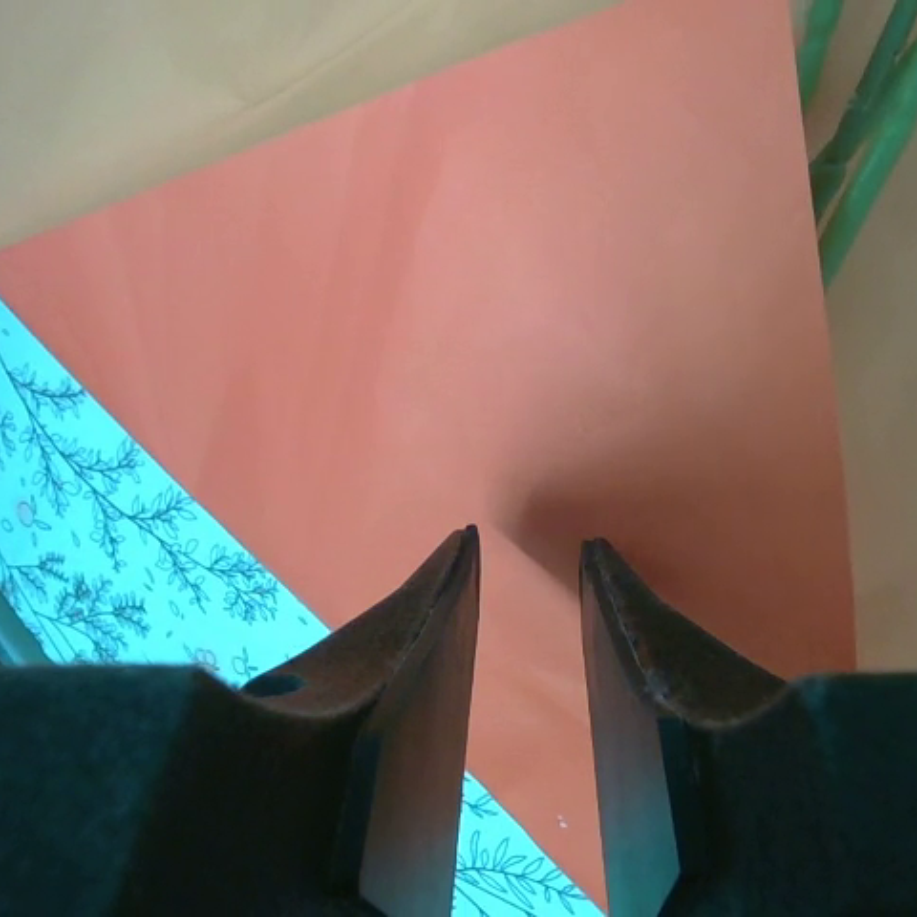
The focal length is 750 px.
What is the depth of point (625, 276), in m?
0.146
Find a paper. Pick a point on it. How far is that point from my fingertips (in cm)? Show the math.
Where the fingertips would meet: at (528, 552), depth ≈ 14.9 cm
Paper: at (509, 297), depth ≈ 15.9 cm
Ahead = object depth - fingertip depth = 15.9 - 14.9 = 1.0 cm
Right of the fingertips ≈ -0.4 cm
Down from the fingertips ≈ -5.3 cm
Straight-line distance = √(ahead² + right² + down²) = √(1.0² + (-0.4)² + (-5.3)²) = 5.4 cm
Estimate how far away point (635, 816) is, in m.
0.070
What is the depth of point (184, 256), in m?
0.209
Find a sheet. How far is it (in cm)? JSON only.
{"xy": [115, 568], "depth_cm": 25.0}
